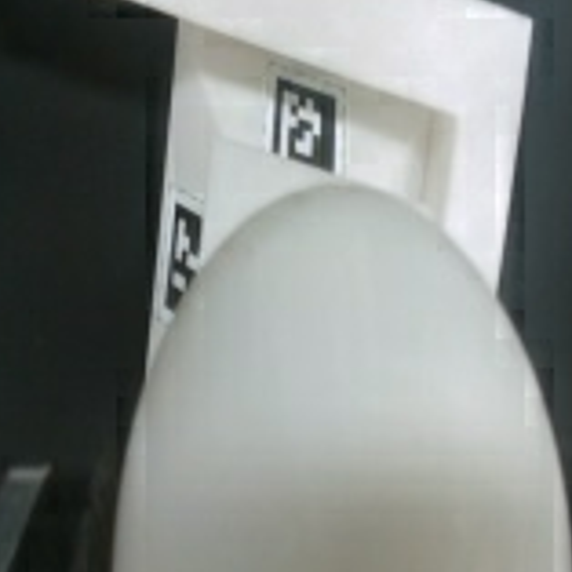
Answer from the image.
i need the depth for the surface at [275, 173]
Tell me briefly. About 0.139 metres.
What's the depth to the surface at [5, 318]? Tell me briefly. 0.200 metres or so.
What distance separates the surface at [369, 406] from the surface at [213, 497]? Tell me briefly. Somewhere around 0.019 metres.
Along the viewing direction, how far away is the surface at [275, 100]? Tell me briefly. Approximately 0.187 metres.
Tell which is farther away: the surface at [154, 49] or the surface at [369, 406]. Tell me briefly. That would be the surface at [154, 49].
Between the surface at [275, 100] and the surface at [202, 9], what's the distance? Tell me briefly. It's about 0.031 metres.
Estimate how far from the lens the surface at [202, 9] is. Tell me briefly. About 0.168 metres.
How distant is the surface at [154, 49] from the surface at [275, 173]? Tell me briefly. That's roughly 0.076 metres.
